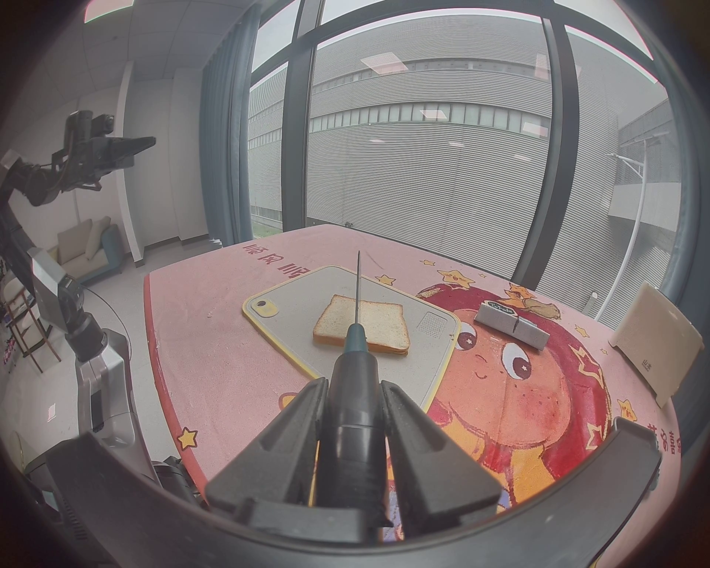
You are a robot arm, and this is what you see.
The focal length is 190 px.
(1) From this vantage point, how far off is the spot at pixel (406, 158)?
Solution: 32.3in from the camera.
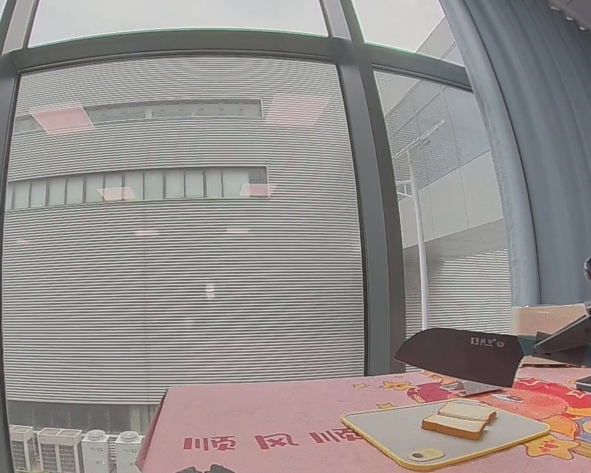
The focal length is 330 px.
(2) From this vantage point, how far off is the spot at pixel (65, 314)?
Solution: 37.6in from the camera.
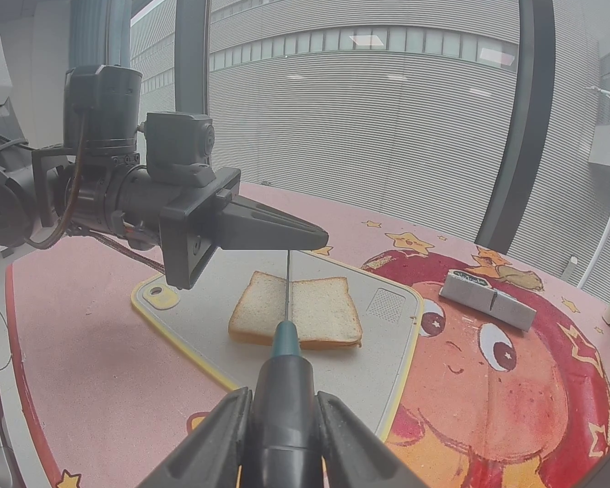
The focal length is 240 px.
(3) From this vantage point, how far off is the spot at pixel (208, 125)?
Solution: 5.3in from the camera.
